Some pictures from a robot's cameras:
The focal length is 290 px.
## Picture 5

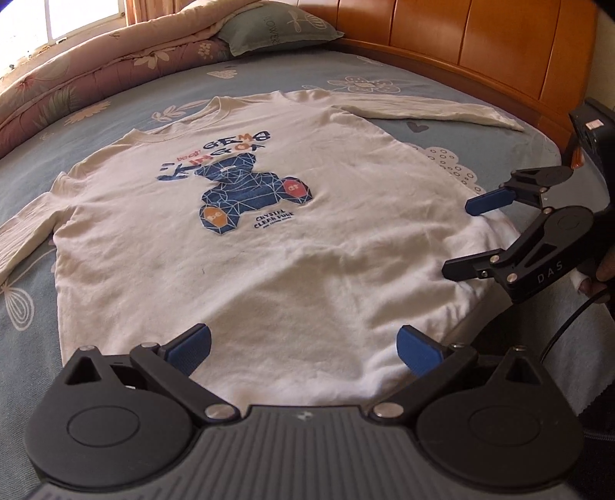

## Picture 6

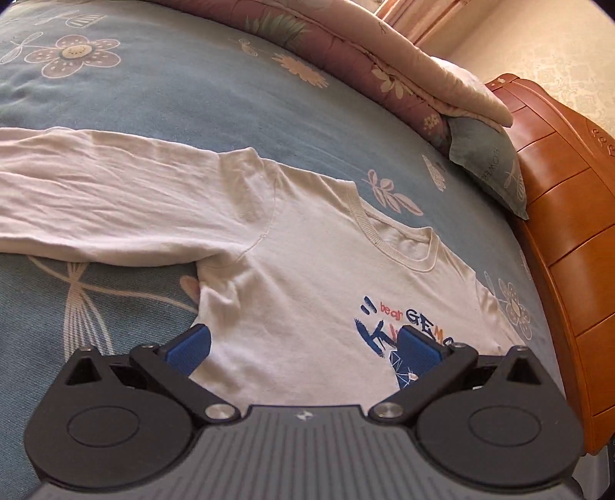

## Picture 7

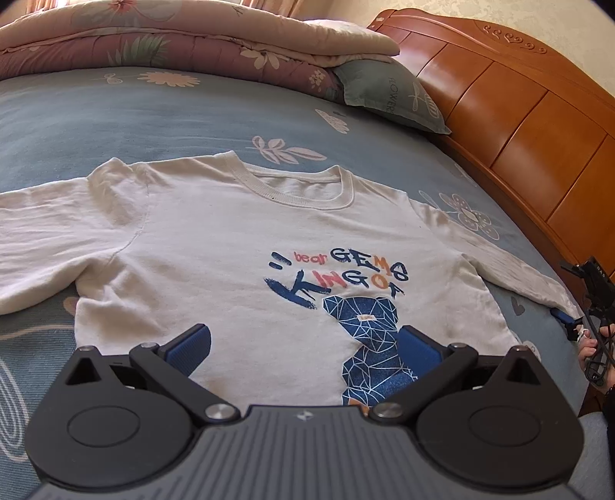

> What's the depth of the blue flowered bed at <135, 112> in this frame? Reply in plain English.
33.7 cm from the camera.
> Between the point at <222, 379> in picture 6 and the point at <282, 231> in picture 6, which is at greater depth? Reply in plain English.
The point at <282, 231> in picture 6 is the more distant one.
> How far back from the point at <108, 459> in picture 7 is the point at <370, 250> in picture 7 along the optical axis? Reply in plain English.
It's 25.1 cm farther away.
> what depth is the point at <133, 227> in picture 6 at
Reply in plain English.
Close to 17.8 cm.
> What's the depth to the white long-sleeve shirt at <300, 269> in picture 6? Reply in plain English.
The camera is 24.3 cm from the white long-sleeve shirt at <300, 269> in picture 6.
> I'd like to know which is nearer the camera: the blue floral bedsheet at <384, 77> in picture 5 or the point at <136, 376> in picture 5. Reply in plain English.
Pretty sure it's the point at <136, 376> in picture 5.
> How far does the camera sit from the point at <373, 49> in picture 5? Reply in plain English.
About 77.9 cm from the camera.
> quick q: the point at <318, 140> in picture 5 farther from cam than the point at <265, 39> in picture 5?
No.
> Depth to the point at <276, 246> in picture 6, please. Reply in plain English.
I'd say 24.2 cm.
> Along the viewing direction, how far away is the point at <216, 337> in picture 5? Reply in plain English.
I'd say 16.6 cm.
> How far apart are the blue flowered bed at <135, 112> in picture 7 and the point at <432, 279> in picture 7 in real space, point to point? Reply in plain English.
Looks like 47.1 cm.
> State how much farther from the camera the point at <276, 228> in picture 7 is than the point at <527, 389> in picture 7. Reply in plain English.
It's 21.0 cm deeper.
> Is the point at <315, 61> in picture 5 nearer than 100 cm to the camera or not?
Yes.
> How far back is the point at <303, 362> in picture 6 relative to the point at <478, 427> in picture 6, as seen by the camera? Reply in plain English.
Estimated 15.0 cm.
